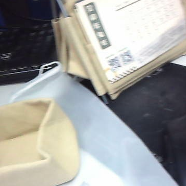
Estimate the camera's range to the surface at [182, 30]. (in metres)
0.374m
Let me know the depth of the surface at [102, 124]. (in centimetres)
28.9cm
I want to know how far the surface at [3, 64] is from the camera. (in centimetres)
42.2cm
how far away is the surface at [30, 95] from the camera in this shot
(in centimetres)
37.5cm
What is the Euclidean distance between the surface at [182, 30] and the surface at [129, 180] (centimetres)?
25.9cm
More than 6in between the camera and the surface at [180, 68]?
yes
